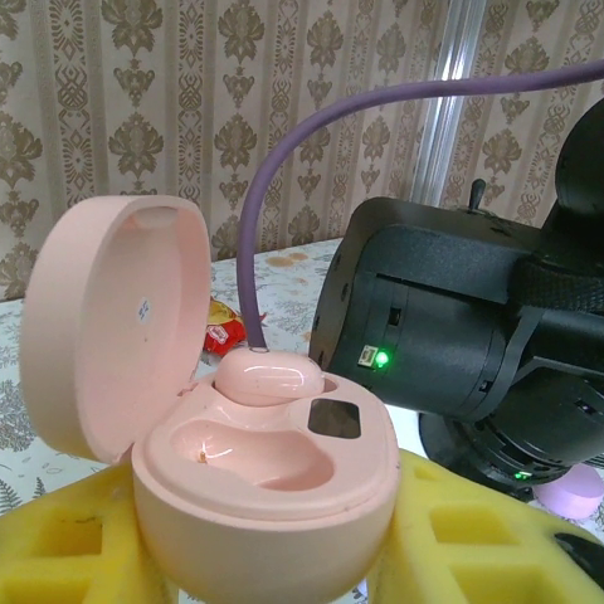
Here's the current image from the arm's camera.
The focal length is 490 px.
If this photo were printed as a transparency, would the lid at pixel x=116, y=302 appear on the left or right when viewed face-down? right
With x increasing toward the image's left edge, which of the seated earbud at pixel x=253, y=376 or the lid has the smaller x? the seated earbud
